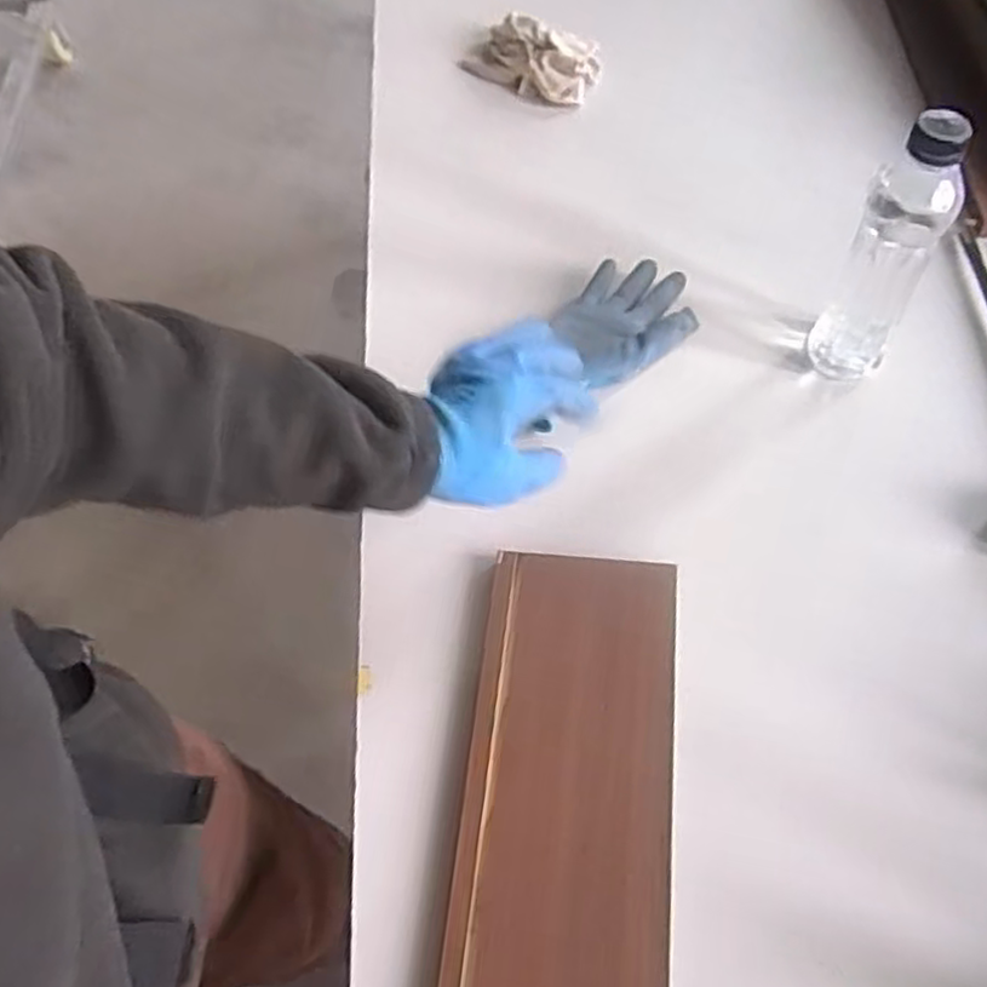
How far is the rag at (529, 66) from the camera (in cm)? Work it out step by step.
Edges: (481, 35), (594, 88)
Real size ~ 14.1 cm
Size in pixels = sqrt((594 - 481)**2 + (88 - 35)**2) = 125 px
Focal length ~ 820 px
Depth = focal length * real size / size in pixels = 820 * 14.1 / 125 = 92.5 cm
